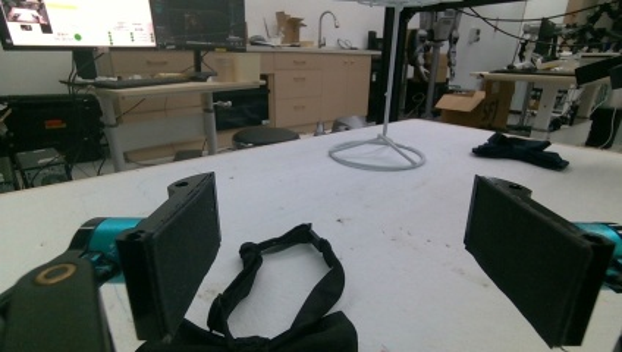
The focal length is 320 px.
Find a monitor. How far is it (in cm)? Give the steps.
Position in the image: (201, 25)
Endpoints: (154, 25), (245, 25)
Size in the image = 245 - 154 = 91 px
Real size ≈ 49.7 cm
Depth = focal length * real size / size in the image = 320 * 49.7 / 91 = 174.8 cm
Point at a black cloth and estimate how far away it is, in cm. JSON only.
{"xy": [503, 147], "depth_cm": 46.7}
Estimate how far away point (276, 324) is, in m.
0.17
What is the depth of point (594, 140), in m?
2.61
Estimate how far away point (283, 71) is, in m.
2.91
